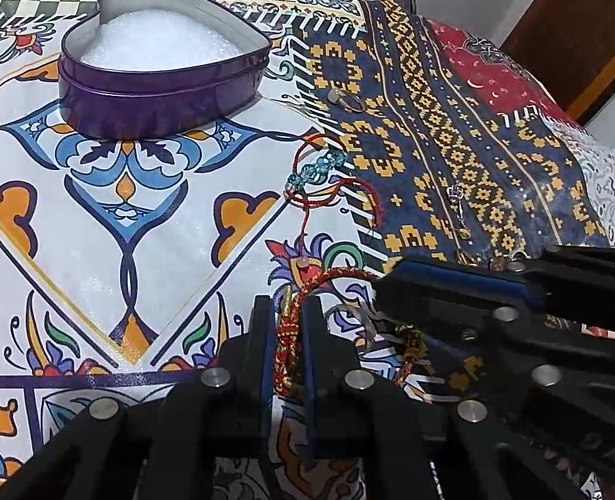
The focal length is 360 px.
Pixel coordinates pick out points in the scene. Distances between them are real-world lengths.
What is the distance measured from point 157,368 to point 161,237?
0.046 m

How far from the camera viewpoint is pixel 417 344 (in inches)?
5.49

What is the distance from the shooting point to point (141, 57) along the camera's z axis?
0.426 feet

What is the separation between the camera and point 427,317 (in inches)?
4.45

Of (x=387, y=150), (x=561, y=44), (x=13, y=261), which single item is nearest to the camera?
(x=13, y=261)

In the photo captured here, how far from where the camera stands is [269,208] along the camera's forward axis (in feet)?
0.475

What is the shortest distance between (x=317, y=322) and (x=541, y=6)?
2.252 metres

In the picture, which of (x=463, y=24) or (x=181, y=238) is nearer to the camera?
(x=181, y=238)

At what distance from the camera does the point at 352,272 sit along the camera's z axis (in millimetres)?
146

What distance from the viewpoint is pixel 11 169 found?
10.0 cm

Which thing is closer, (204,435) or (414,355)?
(204,435)

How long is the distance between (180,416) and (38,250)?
2.87 inches

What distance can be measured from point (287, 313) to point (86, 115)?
110mm

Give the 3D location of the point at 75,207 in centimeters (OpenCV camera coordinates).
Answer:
(-8.0, -1.3, 10.6)

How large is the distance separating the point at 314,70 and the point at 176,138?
111 mm

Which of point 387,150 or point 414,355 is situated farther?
point 387,150

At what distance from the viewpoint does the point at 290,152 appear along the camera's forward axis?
164 mm

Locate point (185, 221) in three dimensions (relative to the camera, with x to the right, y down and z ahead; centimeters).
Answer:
(-4.4, -1.0, 12.6)

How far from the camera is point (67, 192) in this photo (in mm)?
108

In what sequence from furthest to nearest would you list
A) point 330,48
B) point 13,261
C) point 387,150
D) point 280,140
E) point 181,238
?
point 330,48 > point 387,150 > point 280,140 > point 181,238 > point 13,261

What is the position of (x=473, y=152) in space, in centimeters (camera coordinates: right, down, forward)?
(11.5, -6.4, 22.4)

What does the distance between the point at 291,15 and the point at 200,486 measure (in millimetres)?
246

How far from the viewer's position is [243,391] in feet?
0.261
